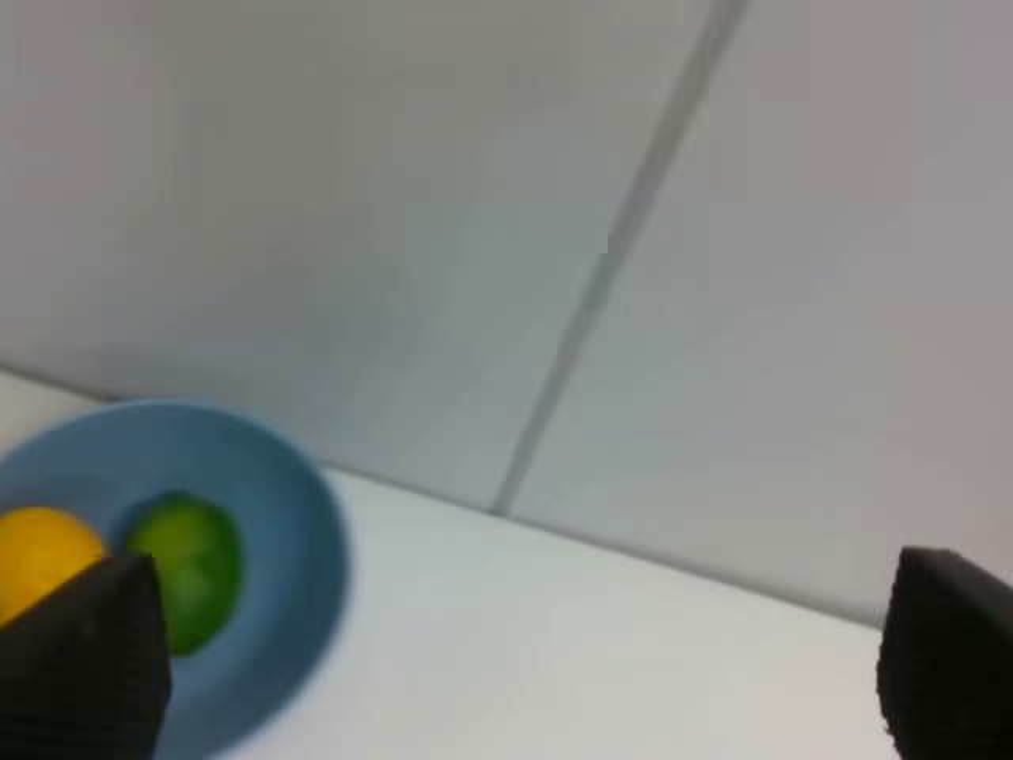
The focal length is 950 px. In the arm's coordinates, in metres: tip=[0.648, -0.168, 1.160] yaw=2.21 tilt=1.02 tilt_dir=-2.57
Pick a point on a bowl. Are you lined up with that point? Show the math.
Bowl: at (292, 545)
Where the gripper would land if lowered straight down: below the image
Error right in the image ≈ -0.080 m
Error up in the image ≈ 0.184 m
Image right, in the arm's axes = (cos(yaw), sin(yaw)) = (cos(2.21), sin(2.21)) = (-0.597, 0.803)
Image up, in the arm's axes = (-sin(yaw), cos(yaw)) = (-0.803, -0.597)
Move = error right × image right + error up × image up = -0.080 × (-0.597, 0.803) + 0.184 × (-0.803, -0.597) = (-0.100, -0.174) m
New position = tip + move = (0.648, -0.168) + (-0.100, -0.174) = (0.548, -0.342) m
Length of the move = √((-0.100)² + (-0.174)²) = 0.201 m
Lined up (within 0.02 m)? 0.201 ≥ 0.02, so no
